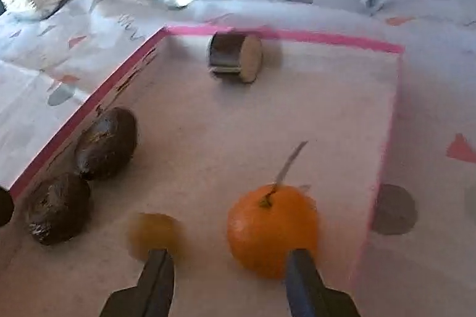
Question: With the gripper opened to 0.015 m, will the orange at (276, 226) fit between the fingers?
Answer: no

